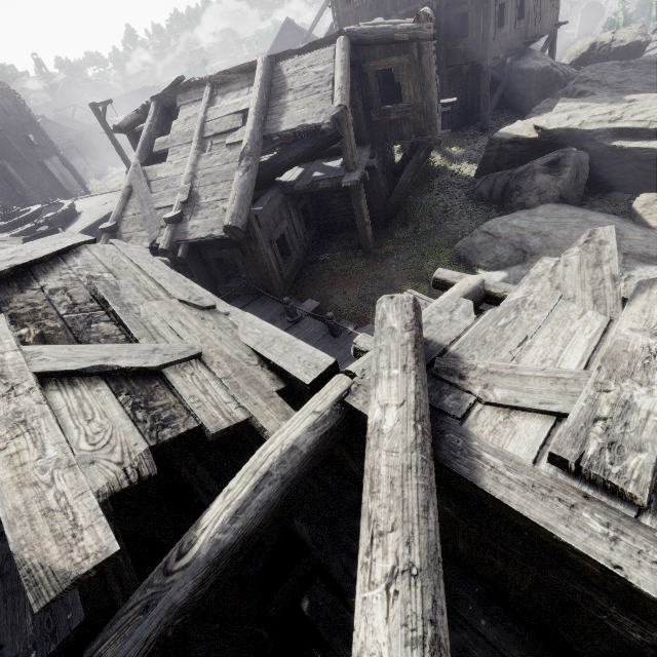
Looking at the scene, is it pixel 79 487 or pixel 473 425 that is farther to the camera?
pixel 473 425

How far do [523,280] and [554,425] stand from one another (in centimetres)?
230

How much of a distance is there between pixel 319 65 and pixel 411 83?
275cm

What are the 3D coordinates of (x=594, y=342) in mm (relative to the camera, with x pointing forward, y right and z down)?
(2934, 2379, 124)

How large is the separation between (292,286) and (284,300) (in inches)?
104

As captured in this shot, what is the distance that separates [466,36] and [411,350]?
76.5ft

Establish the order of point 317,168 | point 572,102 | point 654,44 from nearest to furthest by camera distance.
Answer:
point 317,168
point 572,102
point 654,44

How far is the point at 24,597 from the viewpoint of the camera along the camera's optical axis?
2242 millimetres

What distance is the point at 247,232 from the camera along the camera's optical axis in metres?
8.89

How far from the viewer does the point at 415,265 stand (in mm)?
10203

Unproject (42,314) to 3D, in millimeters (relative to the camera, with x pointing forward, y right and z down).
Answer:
(3252, -2830, -137)

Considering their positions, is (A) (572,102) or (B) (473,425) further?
(A) (572,102)

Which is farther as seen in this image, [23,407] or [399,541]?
[23,407]

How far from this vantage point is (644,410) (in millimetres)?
2148

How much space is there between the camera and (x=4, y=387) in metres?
2.32

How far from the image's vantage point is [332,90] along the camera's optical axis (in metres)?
8.88

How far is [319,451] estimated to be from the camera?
260 centimetres

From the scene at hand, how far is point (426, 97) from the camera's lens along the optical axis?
9.87m

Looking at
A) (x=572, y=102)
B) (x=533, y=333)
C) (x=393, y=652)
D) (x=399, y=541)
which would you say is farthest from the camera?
(x=572, y=102)

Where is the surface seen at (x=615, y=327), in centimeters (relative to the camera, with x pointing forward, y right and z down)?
(294, 257, 0)

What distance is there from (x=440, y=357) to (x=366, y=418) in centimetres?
88

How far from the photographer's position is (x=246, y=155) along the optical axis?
28.8 feet

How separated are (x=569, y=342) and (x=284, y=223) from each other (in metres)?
9.05
